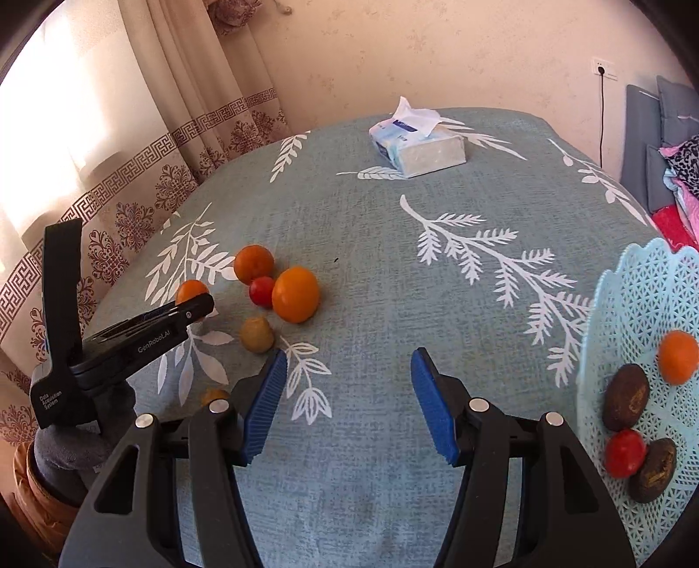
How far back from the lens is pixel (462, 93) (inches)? Roughly 31.1 inches.
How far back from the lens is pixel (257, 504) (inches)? Roughly 4.6 inches.
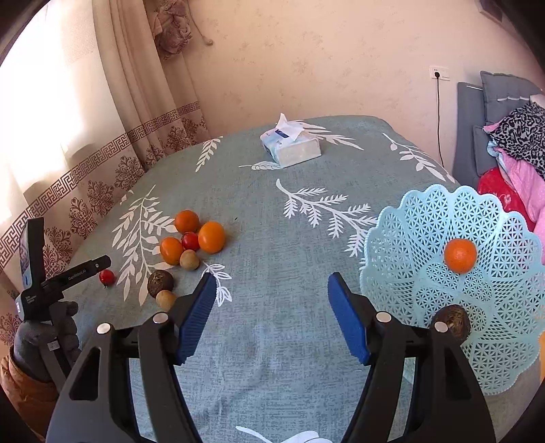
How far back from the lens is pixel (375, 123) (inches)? Roughly 18.2 inches.
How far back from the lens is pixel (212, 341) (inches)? Roughly 6.8 inches.
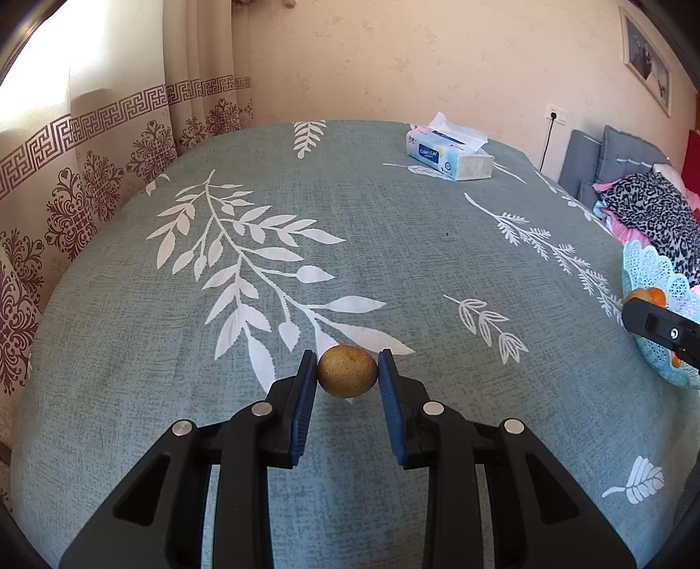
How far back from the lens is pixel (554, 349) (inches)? Roughly 6.2 inches.
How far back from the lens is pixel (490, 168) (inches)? Roughly 13.9 inches.
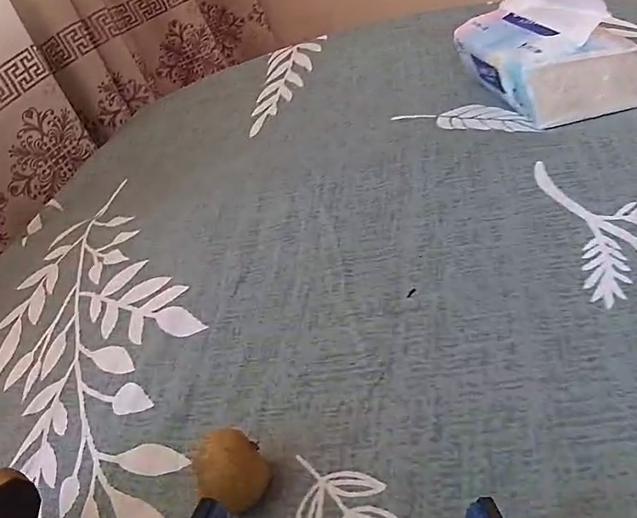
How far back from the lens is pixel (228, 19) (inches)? Roughly 40.8 inches.
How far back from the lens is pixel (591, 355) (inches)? Roughly 6.5 inches.
